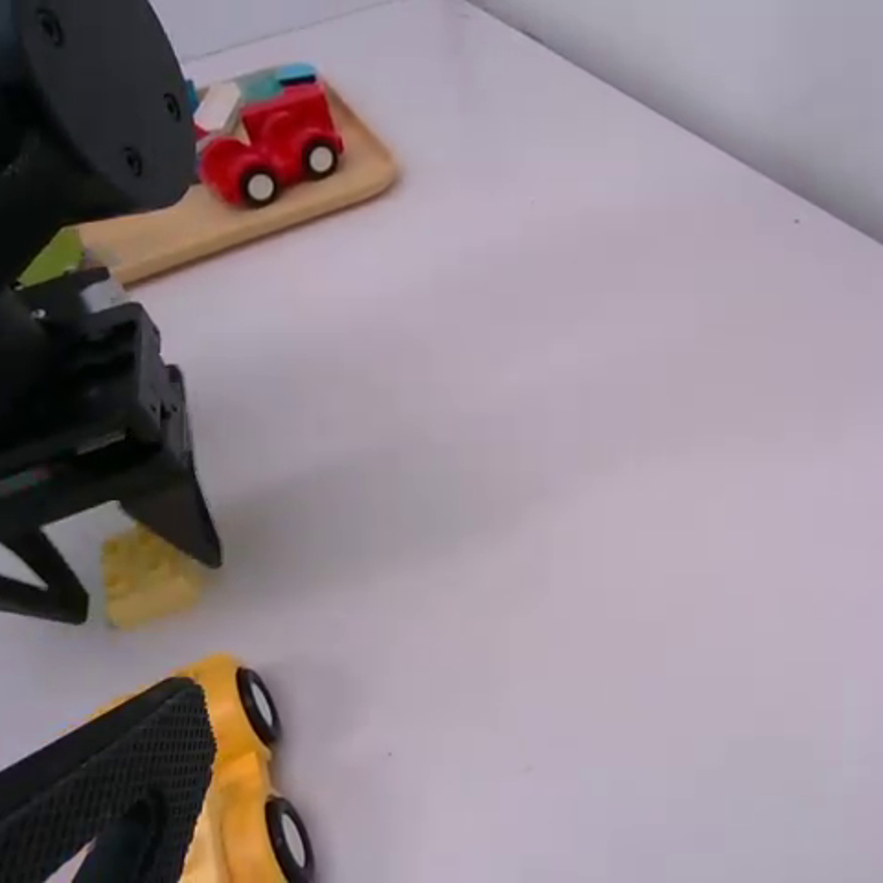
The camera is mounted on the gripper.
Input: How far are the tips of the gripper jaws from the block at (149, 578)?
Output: 24.4 centimetres
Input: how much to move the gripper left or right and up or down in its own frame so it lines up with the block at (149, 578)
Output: left 15.8 centimetres, down 9.5 centimetres
